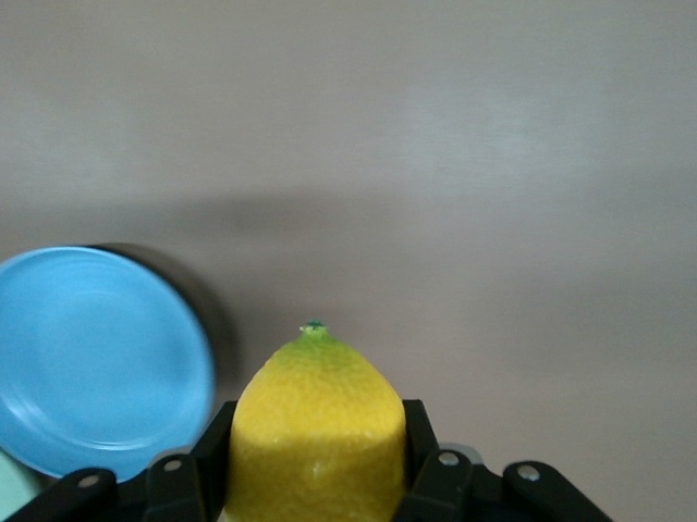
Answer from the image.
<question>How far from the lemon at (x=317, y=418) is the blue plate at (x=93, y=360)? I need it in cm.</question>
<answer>30cm</answer>
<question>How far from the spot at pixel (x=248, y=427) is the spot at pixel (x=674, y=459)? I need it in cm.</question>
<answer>39cm</answer>
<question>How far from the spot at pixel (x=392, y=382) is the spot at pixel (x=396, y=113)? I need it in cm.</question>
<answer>21cm</answer>
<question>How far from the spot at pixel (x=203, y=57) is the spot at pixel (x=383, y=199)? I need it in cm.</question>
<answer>17cm</answer>
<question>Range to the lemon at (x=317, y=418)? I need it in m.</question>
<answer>0.12m</answer>
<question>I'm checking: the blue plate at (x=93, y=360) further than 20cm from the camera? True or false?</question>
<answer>true</answer>
